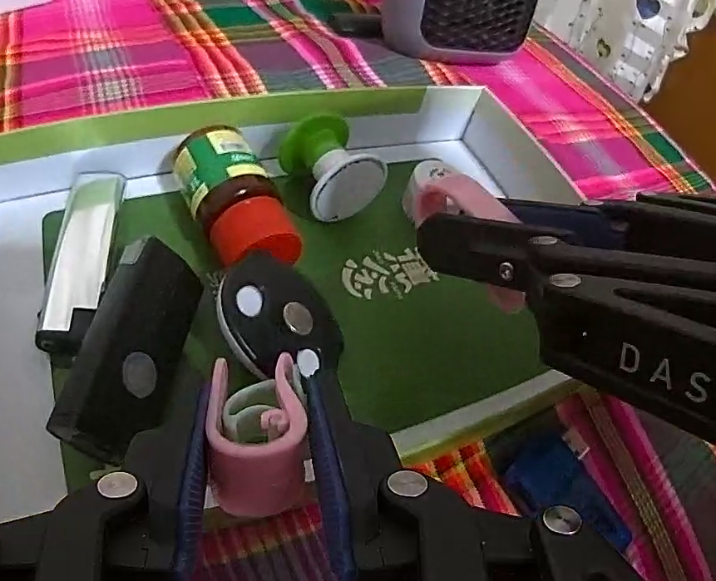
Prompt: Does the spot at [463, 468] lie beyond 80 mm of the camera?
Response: yes

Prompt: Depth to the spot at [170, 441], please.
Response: It's 88 mm away.

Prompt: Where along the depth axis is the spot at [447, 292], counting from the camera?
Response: Depth: 199 mm.

